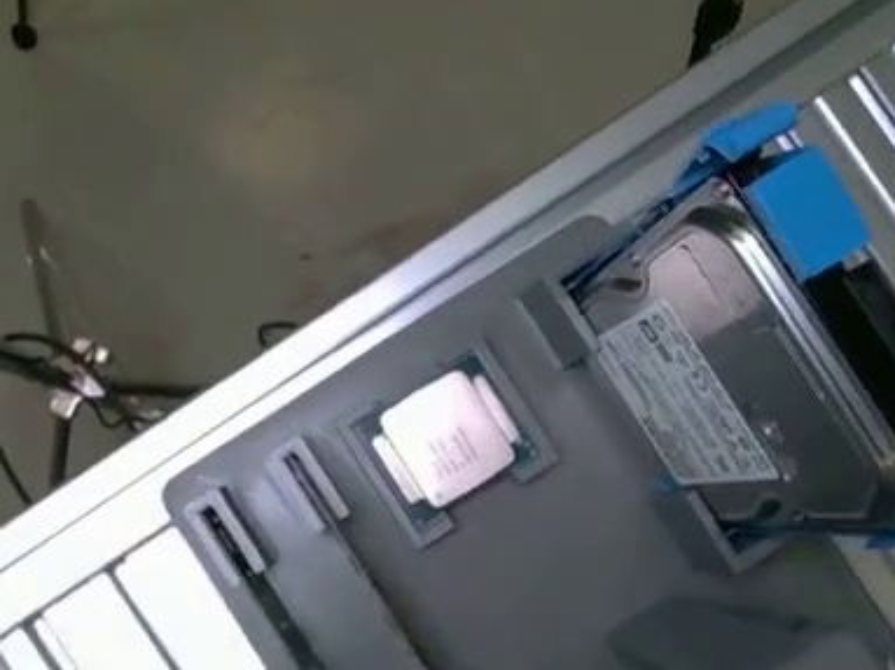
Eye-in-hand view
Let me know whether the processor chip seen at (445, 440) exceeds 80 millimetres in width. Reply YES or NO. NO
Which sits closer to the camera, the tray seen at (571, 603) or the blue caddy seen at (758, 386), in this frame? Weighing the tray seen at (571, 603) against the blue caddy seen at (758, 386) for camera distance, the nearer is the blue caddy.
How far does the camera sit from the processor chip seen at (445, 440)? Looking through the camera, the processor chip seen at (445, 440) is about 34.7 centimetres away.
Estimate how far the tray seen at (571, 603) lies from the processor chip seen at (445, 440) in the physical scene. The tray seen at (571, 603) lies at a distance from the processor chip seen at (445, 440) of about 8.2 centimetres.
